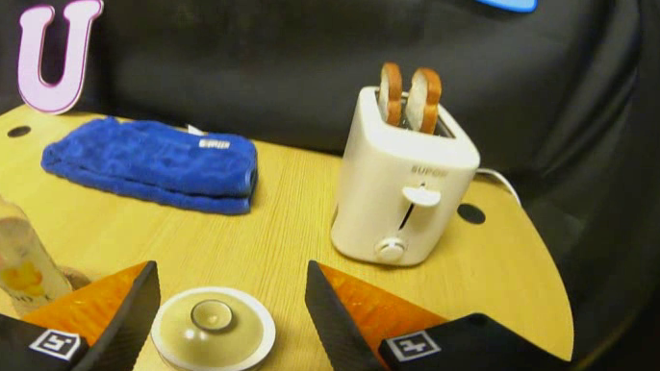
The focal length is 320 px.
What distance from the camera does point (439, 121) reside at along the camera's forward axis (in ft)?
1.22

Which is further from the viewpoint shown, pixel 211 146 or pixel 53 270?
pixel 211 146

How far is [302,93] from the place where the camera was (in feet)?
1.63

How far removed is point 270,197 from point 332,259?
13.9cm

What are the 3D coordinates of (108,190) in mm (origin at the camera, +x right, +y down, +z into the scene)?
(-296, 19, 343)

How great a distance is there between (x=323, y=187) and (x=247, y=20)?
12.94 inches

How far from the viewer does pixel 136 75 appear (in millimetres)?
466

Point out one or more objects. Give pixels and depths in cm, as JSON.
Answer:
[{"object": "white toaster", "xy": [403, 186], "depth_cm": 28.1}, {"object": "wooden table", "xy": [278, 234], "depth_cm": 37.0}, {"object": "folded blue cloth", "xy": [153, 162], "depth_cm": 37.9}]

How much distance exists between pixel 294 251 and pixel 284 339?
0.13 meters

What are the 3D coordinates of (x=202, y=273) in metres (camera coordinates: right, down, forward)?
(-0.125, 0.109, 0.293)

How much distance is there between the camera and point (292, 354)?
241mm

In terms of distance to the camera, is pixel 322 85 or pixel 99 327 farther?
pixel 322 85

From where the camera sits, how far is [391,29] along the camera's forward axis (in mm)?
422

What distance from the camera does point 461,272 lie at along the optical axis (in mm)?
361

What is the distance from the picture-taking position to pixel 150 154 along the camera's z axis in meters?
0.40

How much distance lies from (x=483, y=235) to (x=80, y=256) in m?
0.53

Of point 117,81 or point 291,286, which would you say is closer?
point 291,286

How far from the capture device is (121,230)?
302mm
